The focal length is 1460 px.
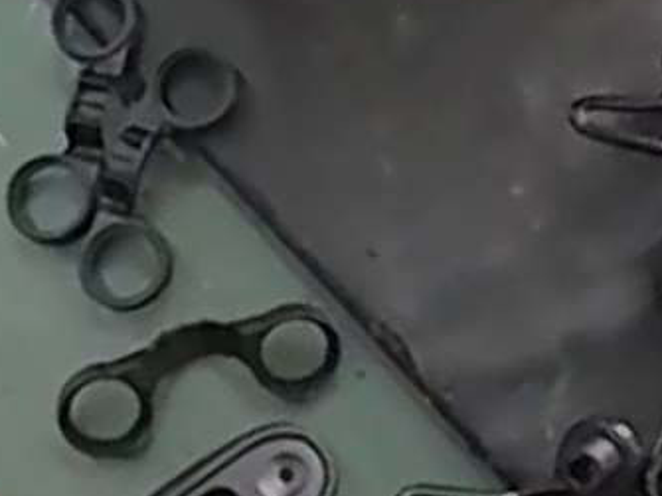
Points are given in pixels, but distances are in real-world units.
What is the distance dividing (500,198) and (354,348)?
0.10m

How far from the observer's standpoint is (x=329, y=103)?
701 mm

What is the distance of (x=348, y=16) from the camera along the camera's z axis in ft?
2.32

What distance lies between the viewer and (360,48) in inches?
27.75

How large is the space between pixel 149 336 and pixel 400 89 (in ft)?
0.55

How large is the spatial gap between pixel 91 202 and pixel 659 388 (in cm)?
27.1

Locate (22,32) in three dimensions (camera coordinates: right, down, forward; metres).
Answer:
(-0.149, -0.104, 0.698)

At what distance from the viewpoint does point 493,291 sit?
0.67 meters

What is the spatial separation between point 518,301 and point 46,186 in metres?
0.23

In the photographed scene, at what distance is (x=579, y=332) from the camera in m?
0.66

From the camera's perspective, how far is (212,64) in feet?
2.25

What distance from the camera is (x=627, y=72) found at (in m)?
0.70

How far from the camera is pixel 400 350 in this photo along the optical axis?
661 millimetres

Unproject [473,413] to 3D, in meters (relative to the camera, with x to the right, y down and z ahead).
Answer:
(0.063, 0.074, 0.653)

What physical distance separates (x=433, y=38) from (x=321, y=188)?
9.3cm

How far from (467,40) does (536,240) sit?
0.10m

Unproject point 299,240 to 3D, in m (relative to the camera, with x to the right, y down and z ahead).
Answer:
(-0.015, -0.004, 0.680)

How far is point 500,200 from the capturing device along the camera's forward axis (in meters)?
0.68
